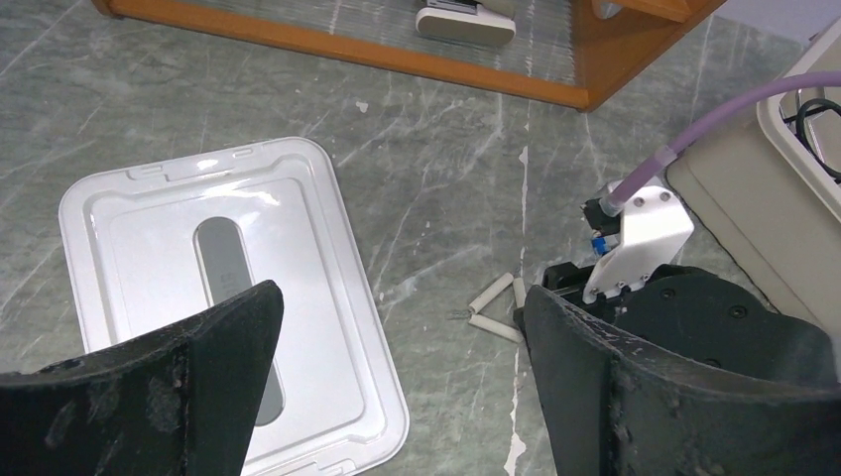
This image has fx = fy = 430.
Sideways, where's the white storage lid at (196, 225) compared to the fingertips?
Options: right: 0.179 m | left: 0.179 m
left: 0.179 m
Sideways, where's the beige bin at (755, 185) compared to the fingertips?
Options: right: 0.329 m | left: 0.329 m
right: 0.329 m
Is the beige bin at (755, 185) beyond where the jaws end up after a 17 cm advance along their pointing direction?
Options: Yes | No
Yes
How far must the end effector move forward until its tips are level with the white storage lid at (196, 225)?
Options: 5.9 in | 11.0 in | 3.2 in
5.9 in
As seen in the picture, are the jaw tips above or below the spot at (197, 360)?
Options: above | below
above
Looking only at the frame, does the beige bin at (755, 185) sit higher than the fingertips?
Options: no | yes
yes
